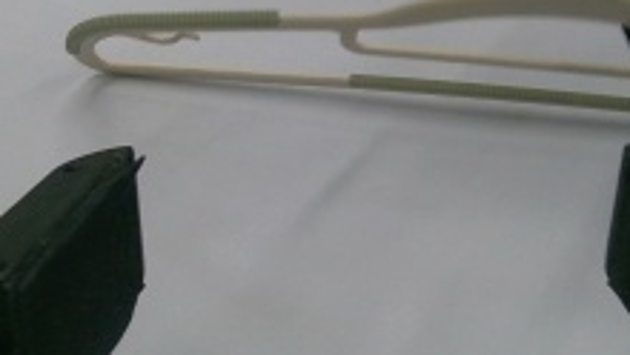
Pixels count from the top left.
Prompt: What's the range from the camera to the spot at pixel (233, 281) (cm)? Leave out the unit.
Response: 24.3

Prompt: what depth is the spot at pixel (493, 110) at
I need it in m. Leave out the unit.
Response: 0.307

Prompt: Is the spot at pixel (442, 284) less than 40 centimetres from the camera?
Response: yes

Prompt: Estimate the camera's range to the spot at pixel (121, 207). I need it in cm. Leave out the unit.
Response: 9.1

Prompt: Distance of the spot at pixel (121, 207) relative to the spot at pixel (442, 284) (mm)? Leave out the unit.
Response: 176

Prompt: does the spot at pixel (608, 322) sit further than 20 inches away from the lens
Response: no

